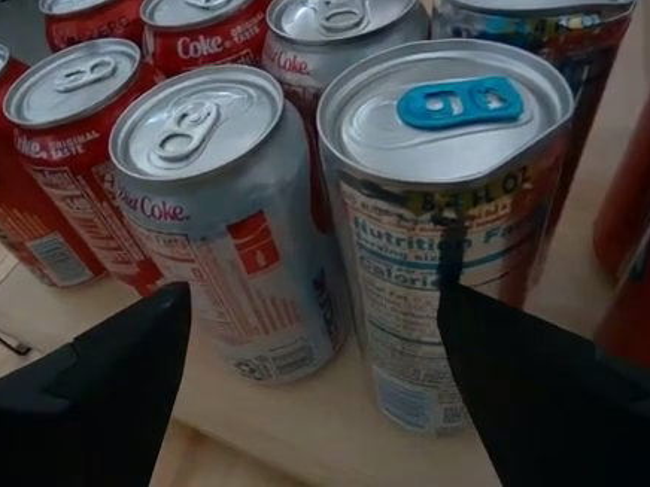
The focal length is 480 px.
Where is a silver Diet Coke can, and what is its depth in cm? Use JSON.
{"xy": [219, 212], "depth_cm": 13.5}
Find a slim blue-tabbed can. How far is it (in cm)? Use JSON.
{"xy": [449, 206], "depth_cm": 9.7}
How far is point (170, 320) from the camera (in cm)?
9.1
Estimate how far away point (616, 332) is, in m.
0.14
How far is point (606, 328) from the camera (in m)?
0.15
